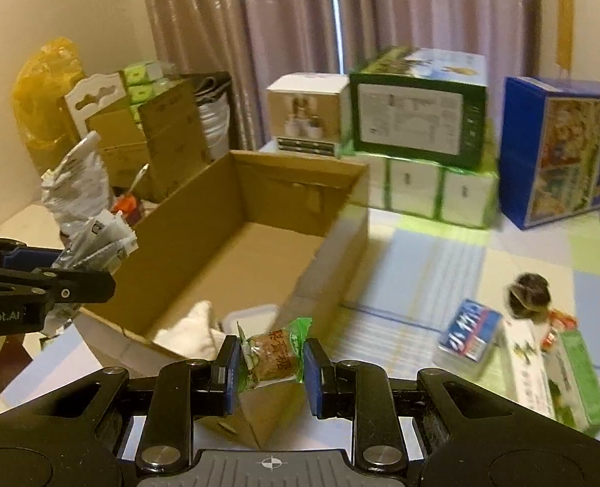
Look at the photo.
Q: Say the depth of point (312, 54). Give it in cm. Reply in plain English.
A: The estimated depth of point (312, 54) from the camera is 154.4 cm.
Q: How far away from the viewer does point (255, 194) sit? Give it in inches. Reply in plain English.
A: The depth of point (255, 194) is 23.3 in.
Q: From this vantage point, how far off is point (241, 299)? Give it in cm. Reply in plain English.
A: Point (241, 299) appears at a camera distance of 49.5 cm.
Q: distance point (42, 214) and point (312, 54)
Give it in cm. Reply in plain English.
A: Going straight from point (42, 214) to point (312, 54) covers 139.7 cm.
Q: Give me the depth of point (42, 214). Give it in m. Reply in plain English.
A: Point (42, 214) sits 1.391 m from the camera.
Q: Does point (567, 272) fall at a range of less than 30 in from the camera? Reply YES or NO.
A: YES.
